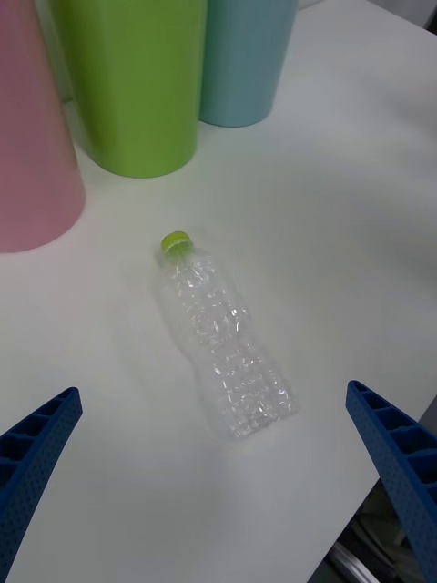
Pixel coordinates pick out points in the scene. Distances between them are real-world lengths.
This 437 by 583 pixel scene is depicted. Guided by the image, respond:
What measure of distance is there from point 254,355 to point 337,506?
133 millimetres

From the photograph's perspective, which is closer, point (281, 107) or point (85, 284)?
point (85, 284)

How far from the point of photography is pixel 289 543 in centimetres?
25.8

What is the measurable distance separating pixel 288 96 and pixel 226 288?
1.220 ft

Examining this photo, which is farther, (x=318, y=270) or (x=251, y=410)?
(x=318, y=270)

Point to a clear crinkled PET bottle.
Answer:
(223, 349)

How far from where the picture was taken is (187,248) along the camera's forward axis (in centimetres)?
36.0

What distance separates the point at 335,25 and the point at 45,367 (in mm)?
802

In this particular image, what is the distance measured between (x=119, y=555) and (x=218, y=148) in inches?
17.57

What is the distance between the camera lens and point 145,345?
32.6 cm

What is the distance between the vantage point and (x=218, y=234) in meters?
0.400

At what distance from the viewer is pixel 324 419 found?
0.303 m

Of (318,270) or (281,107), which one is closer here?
(318,270)

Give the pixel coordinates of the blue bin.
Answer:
[244, 55]

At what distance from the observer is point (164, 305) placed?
348mm

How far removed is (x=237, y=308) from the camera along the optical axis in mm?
348

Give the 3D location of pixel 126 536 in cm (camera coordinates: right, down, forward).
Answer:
(-6.5, 17.3, 25.2)

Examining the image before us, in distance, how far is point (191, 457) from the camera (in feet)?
0.921

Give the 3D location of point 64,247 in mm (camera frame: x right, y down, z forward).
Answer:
(-163, -49, 379)
